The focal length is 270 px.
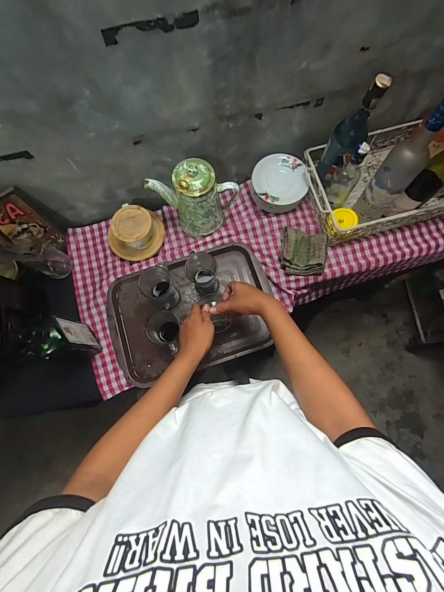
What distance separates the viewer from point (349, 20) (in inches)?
18.52

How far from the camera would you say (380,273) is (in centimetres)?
78.6

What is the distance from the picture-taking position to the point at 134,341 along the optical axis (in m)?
0.722

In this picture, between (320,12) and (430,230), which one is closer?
(320,12)

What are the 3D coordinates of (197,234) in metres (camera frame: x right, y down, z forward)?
(-0.070, -0.178, 0.770)

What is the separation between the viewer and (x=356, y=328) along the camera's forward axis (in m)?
1.462

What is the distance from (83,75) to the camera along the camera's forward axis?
1.465 feet

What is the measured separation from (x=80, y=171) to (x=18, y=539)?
2.196ft

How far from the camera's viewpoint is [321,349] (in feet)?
4.683

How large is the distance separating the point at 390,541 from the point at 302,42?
695 millimetres

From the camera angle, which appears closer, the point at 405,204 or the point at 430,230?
the point at 405,204

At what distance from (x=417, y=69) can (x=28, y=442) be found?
86.80 inches

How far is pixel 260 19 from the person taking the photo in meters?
0.435

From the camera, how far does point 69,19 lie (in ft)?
1.242

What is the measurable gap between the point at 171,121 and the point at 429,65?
591 mm

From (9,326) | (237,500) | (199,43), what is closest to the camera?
(237,500)

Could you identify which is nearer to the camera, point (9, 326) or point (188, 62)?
point (188, 62)

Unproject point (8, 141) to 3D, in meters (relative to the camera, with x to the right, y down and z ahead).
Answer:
(-0.417, -0.302, 0.524)

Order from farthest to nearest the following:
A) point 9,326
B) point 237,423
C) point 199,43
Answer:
1. point 9,326
2. point 199,43
3. point 237,423

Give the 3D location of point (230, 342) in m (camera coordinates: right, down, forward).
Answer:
(0.022, 0.124, 0.715)

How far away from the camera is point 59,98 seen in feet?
1.557

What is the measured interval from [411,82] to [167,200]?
0.649 metres

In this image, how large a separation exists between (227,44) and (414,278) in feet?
4.359
